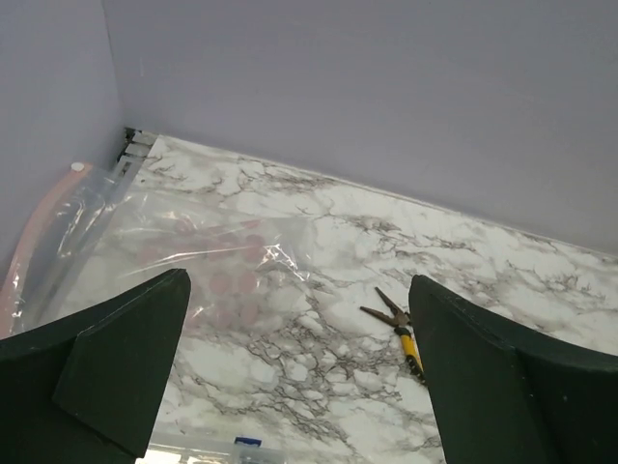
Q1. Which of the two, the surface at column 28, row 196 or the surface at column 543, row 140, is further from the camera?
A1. the surface at column 543, row 140

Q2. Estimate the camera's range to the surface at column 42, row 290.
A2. 45.1cm

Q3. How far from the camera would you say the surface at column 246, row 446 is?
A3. 38.0cm

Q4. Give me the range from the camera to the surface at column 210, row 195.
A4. 59.0cm

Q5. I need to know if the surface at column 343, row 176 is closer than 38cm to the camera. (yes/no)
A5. no

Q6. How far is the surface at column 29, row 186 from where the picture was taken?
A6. 42.5cm

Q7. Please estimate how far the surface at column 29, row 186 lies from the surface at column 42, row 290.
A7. 12.5cm

